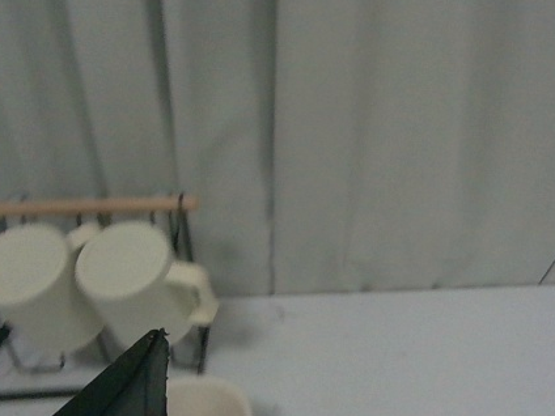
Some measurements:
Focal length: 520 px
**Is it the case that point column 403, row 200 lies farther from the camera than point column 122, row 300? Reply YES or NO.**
YES.

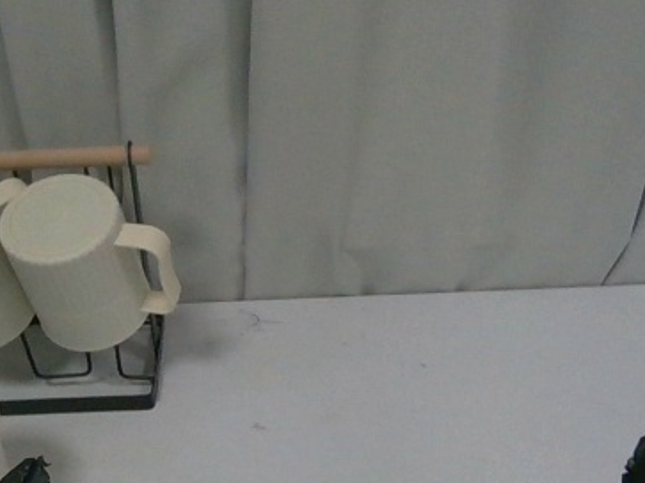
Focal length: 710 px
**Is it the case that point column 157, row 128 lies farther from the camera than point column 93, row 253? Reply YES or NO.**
YES.

